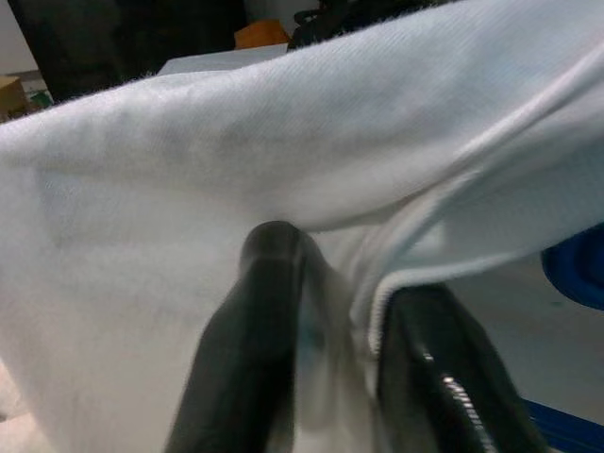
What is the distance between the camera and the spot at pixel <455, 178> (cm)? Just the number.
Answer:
6.4
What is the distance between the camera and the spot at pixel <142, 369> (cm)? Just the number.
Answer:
11.8
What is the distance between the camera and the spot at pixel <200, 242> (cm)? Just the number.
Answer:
10.1
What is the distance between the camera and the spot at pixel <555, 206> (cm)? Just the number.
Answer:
6.3
